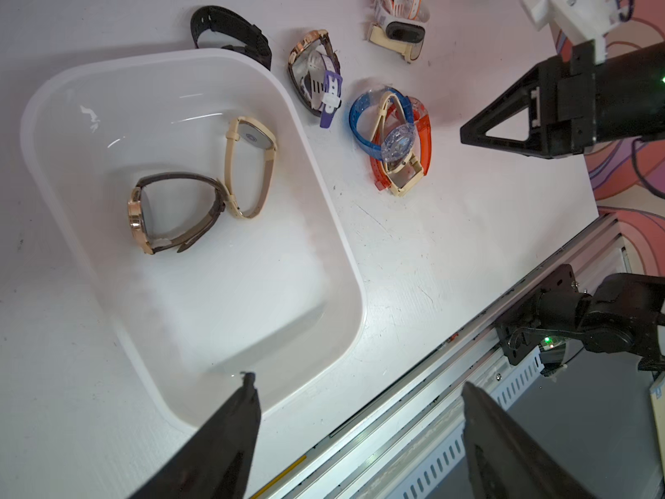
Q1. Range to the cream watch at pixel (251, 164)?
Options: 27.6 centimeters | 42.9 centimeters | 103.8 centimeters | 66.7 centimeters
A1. 27.6 centimeters

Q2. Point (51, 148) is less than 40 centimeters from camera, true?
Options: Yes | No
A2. Yes

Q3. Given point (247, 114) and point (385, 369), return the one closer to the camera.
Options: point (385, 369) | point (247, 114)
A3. point (247, 114)

